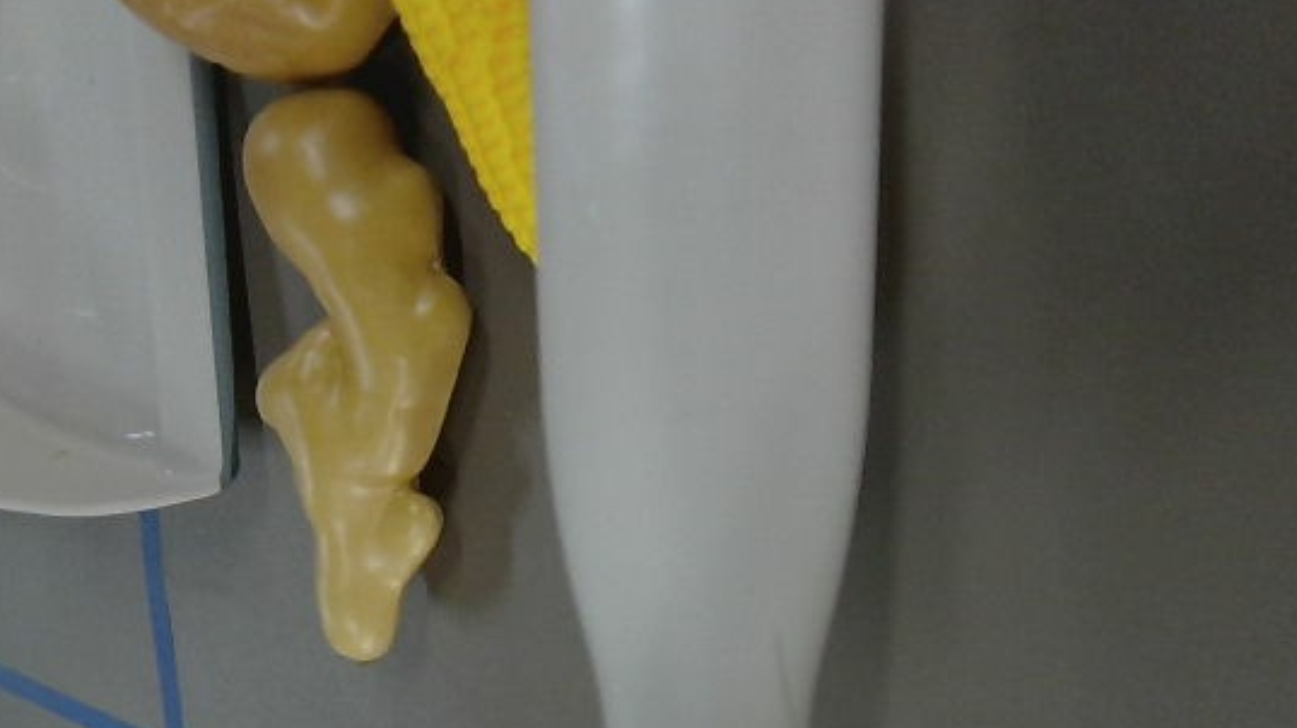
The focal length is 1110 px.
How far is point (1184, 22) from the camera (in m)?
0.169
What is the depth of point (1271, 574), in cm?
18.1
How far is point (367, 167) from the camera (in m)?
0.241
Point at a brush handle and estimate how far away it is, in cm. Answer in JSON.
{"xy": [705, 80], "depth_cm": 12.5}
